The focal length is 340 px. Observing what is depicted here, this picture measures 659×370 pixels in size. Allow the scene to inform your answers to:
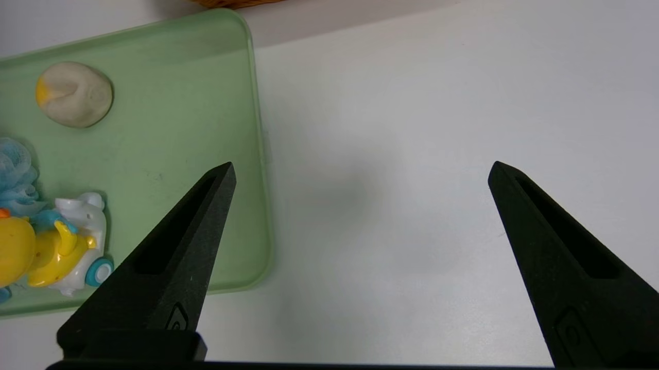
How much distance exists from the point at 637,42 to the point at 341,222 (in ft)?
0.96

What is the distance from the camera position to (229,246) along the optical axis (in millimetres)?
303

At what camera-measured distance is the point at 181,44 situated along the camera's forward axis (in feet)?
1.11

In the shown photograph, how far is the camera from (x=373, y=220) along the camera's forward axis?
0.952 ft

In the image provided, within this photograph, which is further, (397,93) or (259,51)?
(259,51)

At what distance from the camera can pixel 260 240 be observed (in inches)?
11.83

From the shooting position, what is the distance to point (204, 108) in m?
0.32

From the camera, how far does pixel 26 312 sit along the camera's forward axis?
324 mm

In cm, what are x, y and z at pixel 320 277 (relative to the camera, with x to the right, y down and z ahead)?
(-1.0, 7.8, 29.0)

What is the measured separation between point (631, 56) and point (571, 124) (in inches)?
3.00

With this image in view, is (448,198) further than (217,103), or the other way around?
(217,103)

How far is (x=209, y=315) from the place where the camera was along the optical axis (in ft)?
0.98

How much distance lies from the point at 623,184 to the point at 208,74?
37.7cm

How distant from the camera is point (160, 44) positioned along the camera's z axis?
0.34 meters

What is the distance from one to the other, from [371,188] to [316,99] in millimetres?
99

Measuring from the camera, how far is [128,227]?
12.58 inches

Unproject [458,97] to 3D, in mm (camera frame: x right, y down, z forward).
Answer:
(111, -79, 294)

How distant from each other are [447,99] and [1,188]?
405 millimetres

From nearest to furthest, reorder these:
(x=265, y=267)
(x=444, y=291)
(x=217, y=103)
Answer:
(x=444, y=291) < (x=265, y=267) < (x=217, y=103)

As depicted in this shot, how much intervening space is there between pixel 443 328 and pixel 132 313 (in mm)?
260

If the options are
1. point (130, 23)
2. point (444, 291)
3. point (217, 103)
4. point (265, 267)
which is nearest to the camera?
point (444, 291)

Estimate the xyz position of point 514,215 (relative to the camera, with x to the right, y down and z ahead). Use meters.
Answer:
(0.055, 0.009, 0.101)

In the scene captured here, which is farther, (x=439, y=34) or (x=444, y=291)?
(x=439, y=34)
